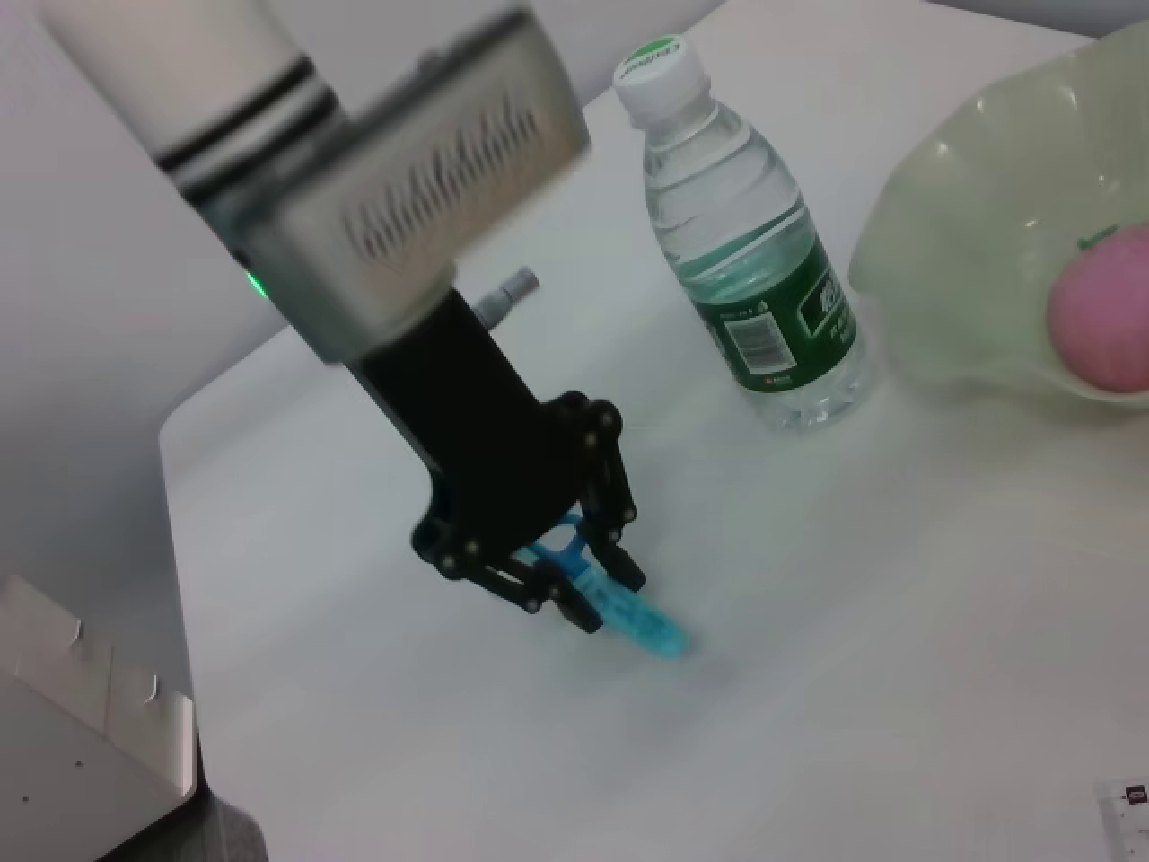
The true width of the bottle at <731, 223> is 2 inches.
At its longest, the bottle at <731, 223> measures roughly 7 inches.
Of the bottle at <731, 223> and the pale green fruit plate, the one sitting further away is the pale green fruit plate.
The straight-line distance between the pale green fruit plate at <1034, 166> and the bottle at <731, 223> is 6 inches.
